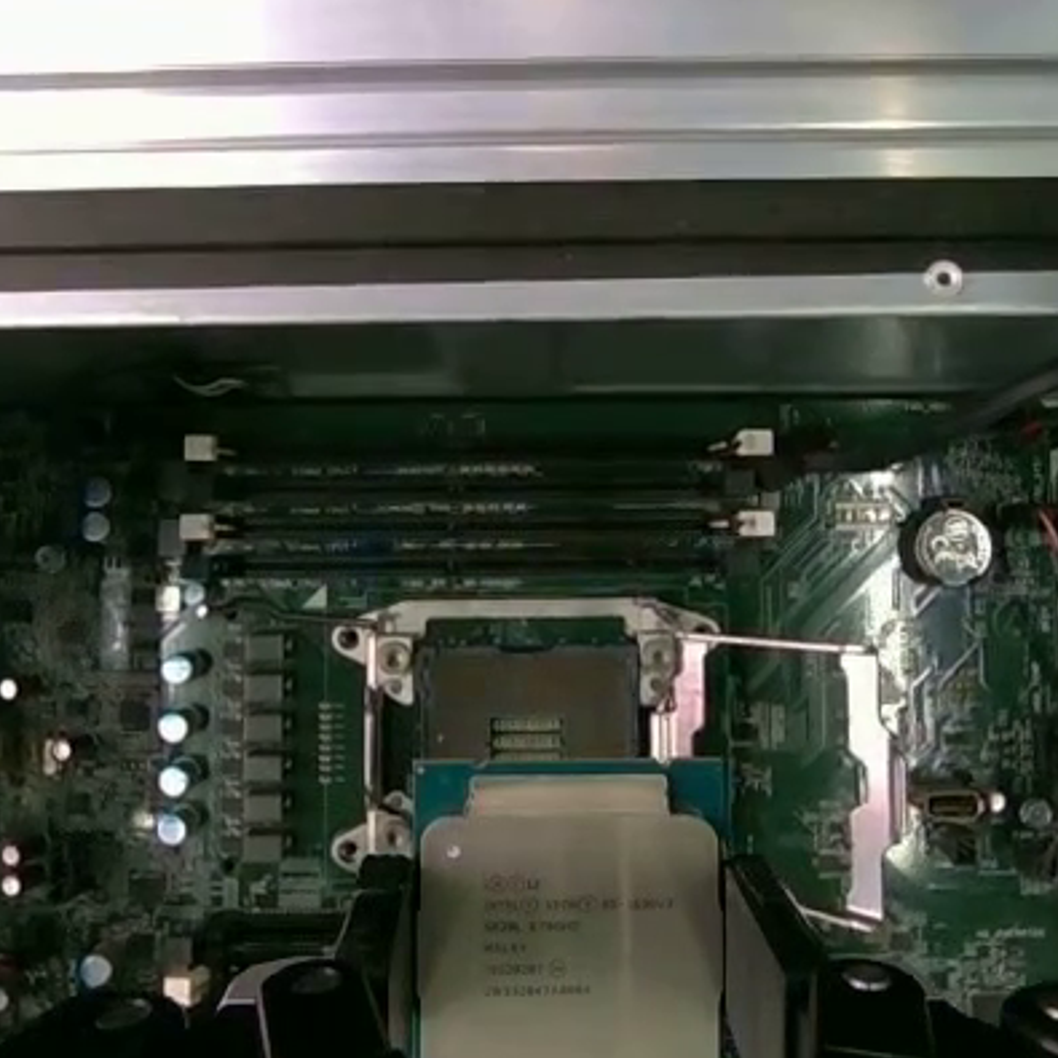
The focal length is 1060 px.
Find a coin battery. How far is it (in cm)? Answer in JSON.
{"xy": [952, 539], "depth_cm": 28.0}
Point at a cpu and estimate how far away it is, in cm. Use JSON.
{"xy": [563, 936], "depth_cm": 14.4}
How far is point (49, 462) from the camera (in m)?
0.29
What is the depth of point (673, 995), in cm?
14.3
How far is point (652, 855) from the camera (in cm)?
14.5
